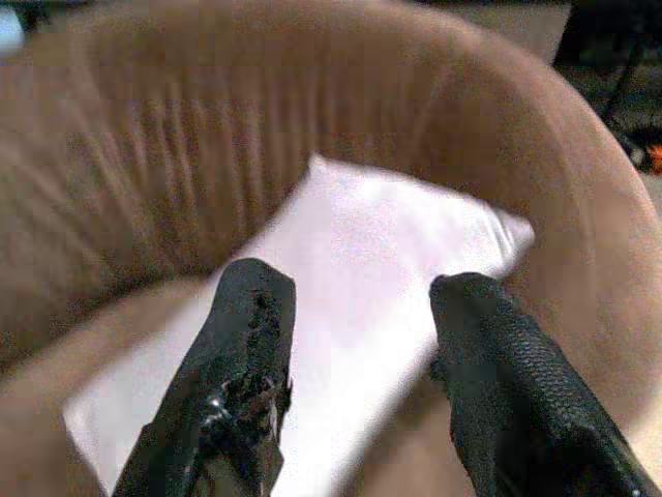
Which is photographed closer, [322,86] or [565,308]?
[565,308]

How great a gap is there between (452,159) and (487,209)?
2.87 inches

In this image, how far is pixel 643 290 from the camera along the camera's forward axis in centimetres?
34.4

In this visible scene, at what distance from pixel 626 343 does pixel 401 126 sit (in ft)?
1.017

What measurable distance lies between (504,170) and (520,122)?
55 mm

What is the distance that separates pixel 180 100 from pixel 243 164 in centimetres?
11.3

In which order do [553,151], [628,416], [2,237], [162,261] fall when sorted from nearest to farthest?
[628,416] < [553,151] < [2,237] < [162,261]

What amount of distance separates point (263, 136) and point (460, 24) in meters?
0.274

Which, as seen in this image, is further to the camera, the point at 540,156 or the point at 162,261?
the point at 162,261

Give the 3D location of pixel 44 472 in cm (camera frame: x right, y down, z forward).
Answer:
(-29.7, 23.6, 43.6)

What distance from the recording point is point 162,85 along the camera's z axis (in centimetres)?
54.0

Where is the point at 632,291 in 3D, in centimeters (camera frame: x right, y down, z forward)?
(24.7, 3.9, 34.5)

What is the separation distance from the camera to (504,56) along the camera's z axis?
0.472 m

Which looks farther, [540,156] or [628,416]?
[540,156]

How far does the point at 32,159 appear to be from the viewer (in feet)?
1.657

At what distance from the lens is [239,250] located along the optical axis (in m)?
0.601

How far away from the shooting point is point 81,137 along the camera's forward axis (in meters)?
0.527

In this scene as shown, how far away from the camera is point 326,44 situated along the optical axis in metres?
0.529

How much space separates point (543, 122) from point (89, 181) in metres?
0.540

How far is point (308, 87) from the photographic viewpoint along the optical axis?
0.526m

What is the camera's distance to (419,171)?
0.488 meters

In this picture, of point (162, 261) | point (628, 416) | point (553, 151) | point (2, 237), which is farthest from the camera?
point (162, 261)

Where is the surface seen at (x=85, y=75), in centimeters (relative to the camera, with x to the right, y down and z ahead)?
(-31.4, -21.5, 53.2)
